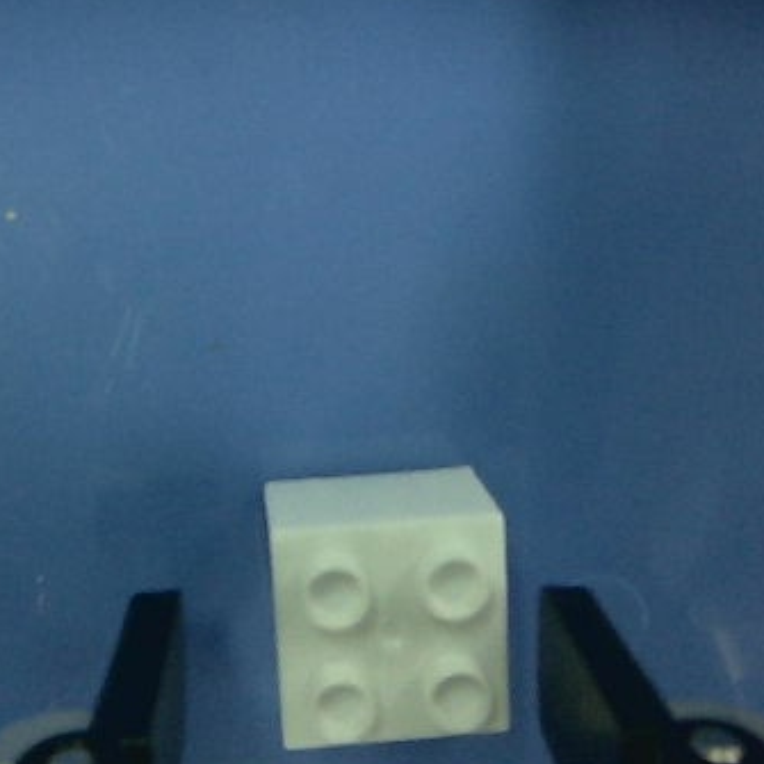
Vertically, in the gripper's view, how far is the block from the jaws' center line?
Answer: Just 2.0 centimeters up.
The gripper needs to line up with the block; what side-to-side move does that take?
Answer: 0.3 centimeters right.
